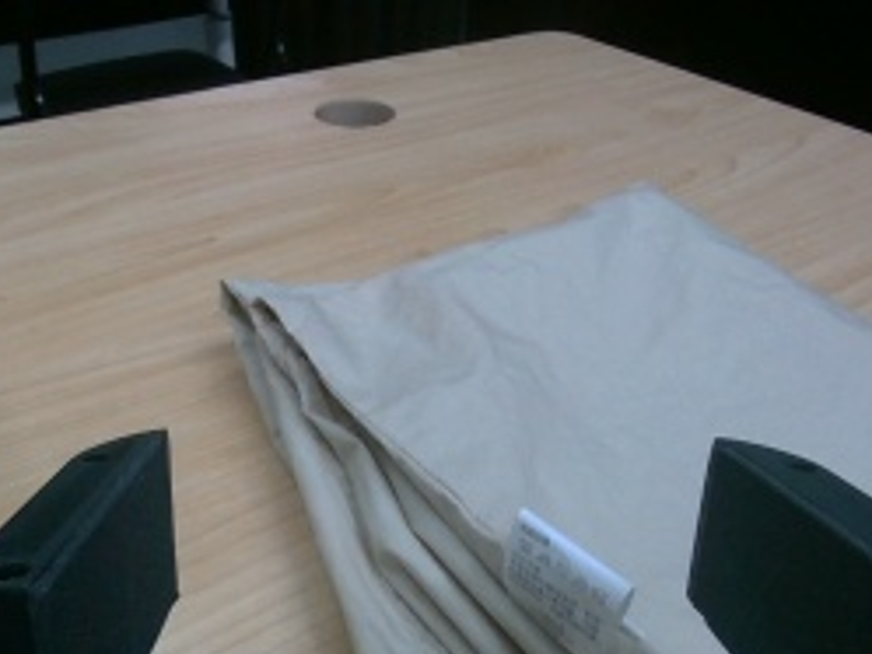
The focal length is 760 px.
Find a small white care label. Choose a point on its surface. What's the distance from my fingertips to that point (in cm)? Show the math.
Where the fingertips would meet: at (421, 471), depth ≈ 11.4 cm
Small white care label: at (565, 585), depth ≈ 14.3 cm
Ahead = object depth - fingertip depth = 14.3 - 11.4 = 2.9 cm
Right of the fingertips ≈ 3.0 cm
Down from the fingertips ≈ 2.4 cm
Straight-line distance = sqrt(ahead^2 + right^2 + down^2) = sqrt(2.9^2 + 3.0^2 + 2.4^2) = 4.8 cm
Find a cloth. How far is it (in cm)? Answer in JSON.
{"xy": [523, 375], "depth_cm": 21.3}
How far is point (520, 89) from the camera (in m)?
0.502
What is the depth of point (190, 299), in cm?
30.2
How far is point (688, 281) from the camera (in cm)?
25.8
